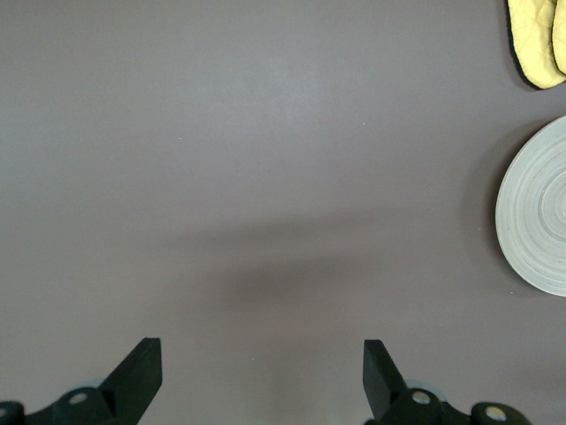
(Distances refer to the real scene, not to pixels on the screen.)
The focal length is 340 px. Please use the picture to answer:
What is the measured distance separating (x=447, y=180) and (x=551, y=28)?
0.24 meters

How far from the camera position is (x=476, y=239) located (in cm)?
56.1

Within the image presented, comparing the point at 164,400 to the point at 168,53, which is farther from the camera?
the point at 164,400

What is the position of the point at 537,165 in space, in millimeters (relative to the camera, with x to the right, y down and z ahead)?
(379, -77, 512)

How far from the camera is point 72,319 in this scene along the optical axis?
575mm

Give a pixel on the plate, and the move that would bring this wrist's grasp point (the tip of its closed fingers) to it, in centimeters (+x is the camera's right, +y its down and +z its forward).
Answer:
[539,212], offset (40.7, -6.8, 36.8)

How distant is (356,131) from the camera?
523mm

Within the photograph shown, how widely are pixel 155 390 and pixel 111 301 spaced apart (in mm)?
491

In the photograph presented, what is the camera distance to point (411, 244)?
1.835ft

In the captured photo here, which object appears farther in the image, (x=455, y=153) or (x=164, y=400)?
(x=164, y=400)

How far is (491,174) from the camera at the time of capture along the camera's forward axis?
0.54 meters

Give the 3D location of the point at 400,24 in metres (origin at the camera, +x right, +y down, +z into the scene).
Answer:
(0.167, -0.280, 0.497)

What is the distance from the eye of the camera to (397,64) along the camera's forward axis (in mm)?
507

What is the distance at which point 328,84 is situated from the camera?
51.1cm

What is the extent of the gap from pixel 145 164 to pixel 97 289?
0.744ft

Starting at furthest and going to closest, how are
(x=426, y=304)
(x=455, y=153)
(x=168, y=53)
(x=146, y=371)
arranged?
(x=426, y=304) > (x=455, y=153) > (x=168, y=53) > (x=146, y=371)

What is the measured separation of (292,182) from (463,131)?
0.28 meters

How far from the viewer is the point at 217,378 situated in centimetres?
59.9
